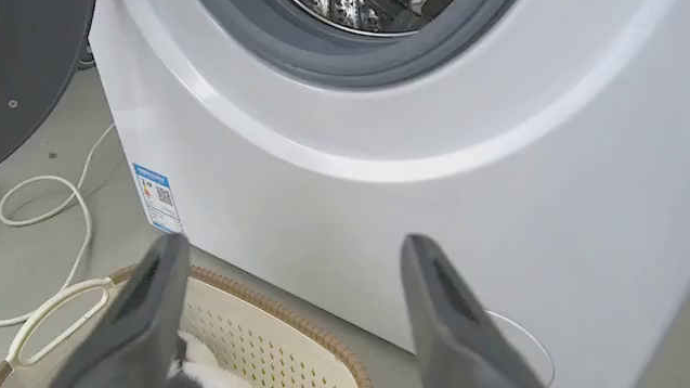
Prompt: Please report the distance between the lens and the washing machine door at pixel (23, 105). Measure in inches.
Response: approx. 18.4 inches

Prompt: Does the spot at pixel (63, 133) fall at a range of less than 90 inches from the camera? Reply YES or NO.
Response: YES

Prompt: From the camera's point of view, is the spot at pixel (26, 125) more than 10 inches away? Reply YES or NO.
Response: YES

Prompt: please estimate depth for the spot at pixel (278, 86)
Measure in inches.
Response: approx. 19.1 inches

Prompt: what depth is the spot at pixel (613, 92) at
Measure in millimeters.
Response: approx. 324 millimeters

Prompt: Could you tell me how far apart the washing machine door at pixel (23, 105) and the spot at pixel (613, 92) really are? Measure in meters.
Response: approx. 0.475 meters

